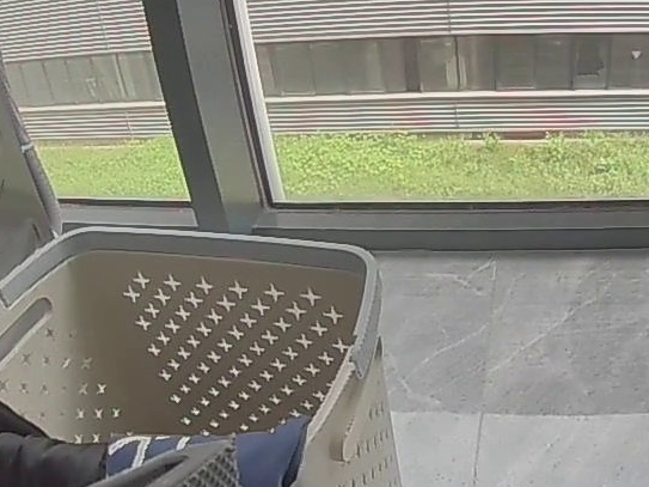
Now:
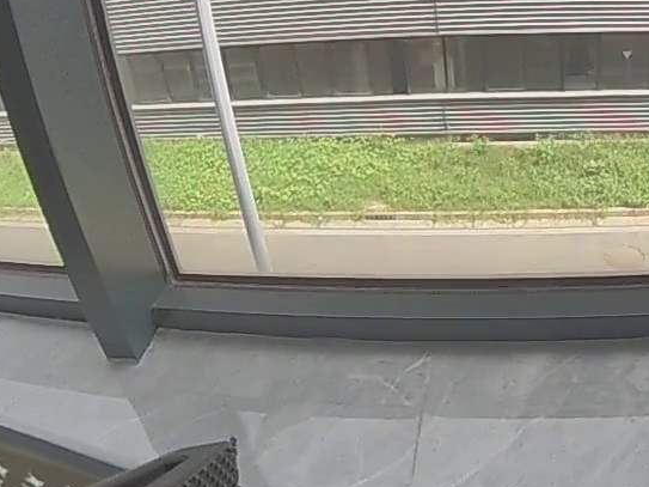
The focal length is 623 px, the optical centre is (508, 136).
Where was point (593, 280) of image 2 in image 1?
[625, 203]
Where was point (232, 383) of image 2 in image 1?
hidden
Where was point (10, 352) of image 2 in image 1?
hidden
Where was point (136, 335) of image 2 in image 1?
hidden
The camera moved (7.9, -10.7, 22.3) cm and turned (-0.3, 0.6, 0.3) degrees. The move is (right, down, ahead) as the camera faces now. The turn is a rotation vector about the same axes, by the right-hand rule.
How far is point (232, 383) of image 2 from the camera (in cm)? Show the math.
Match in image 1: hidden, so can't triangulate
Estimated depth ≈ 83.6 cm
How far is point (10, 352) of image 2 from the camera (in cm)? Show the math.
Match in image 1: hidden, so can't triangulate
Estimated depth ≈ 85.7 cm
